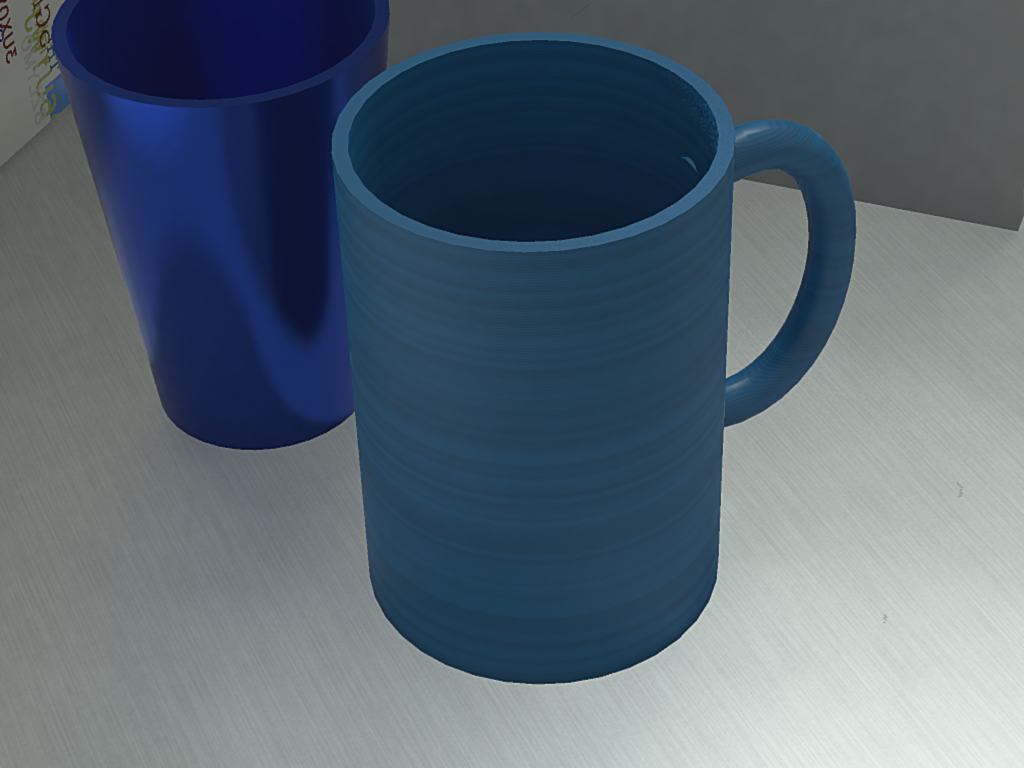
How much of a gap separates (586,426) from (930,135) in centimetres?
18.8

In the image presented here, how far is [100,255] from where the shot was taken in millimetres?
584

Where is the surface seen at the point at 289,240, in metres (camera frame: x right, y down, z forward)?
(-0.046, -0.030, 0.482)

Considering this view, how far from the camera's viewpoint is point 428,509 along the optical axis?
444 mm

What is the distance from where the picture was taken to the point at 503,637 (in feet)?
1.499

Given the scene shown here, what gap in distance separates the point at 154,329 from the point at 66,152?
131 millimetres

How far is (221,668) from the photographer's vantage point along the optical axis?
0.470m

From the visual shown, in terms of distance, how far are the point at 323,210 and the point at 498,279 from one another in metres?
0.090

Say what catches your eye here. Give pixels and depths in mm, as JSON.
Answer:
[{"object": "cup", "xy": [226, 196], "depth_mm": 470}]

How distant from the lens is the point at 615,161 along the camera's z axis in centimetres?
46.6

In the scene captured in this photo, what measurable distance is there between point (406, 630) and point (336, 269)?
80 mm

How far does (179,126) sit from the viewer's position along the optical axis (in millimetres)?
458

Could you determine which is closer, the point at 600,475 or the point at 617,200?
the point at 600,475

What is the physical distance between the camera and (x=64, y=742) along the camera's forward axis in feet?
1.494

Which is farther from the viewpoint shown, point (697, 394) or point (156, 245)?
point (156, 245)

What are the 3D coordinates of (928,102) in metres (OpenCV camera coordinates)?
(0.102, -0.069, 0.568)

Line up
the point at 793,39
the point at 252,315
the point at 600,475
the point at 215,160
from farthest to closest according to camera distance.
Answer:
the point at 793,39, the point at 252,315, the point at 215,160, the point at 600,475

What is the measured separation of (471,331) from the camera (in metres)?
0.411
